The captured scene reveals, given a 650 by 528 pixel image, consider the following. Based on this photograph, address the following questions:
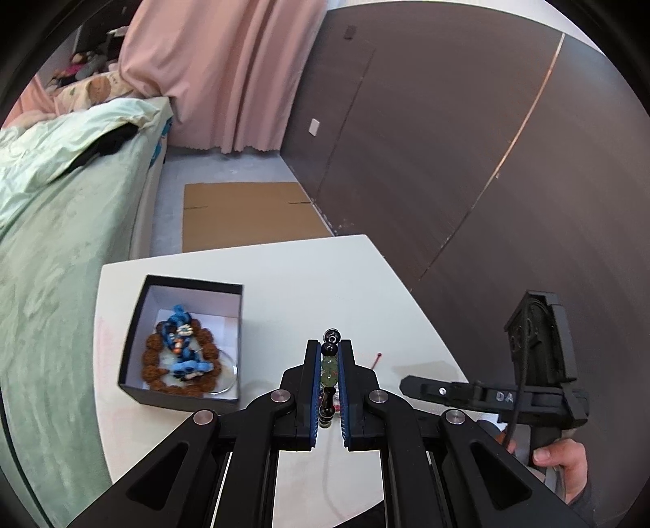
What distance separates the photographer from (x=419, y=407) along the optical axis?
251 millimetres

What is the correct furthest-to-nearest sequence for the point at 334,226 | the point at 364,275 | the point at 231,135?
the point at 231,135, the point at 334,226, the point at 364,275

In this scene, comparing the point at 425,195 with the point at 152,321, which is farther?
the point at 425,195

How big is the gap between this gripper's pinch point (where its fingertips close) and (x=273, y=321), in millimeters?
161

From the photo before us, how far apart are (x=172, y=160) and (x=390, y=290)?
5.187 ft

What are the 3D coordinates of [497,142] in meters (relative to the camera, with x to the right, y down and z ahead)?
(0.431, -0.354, 0.450)

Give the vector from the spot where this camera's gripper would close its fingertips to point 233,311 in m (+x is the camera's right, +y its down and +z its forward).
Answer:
(-0.098, -0.004, 0.120)

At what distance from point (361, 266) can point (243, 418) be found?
0.34 m

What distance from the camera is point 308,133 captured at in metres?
1.24

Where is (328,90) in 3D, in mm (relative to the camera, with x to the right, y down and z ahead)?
(5, -994, 1014)

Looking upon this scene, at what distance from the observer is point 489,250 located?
21.30 inches

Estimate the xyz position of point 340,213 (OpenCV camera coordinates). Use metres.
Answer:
(0.061, -0.308, 1.093)

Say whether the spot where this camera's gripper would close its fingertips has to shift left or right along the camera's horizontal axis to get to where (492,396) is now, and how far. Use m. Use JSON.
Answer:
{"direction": "right", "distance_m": 0.111}

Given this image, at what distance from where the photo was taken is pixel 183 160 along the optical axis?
4.110 feet

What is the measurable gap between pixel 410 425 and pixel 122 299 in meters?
0.31

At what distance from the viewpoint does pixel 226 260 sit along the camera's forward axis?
1.026ft

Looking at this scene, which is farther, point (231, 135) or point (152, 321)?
point (231, 135)

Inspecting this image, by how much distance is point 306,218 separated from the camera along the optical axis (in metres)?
1.18

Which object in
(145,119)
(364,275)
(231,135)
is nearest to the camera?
(364,275)

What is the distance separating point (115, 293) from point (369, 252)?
383mm

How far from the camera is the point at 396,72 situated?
65.2cm

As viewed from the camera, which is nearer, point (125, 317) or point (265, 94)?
point (125, 317)

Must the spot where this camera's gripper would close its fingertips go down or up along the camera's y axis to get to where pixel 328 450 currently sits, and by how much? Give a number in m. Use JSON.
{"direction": "down", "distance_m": 0.124}

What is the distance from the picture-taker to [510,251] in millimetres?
489

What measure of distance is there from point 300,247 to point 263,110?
54.37 inches

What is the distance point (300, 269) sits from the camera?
0.34 meters

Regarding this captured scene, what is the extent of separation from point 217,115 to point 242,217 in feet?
2.53
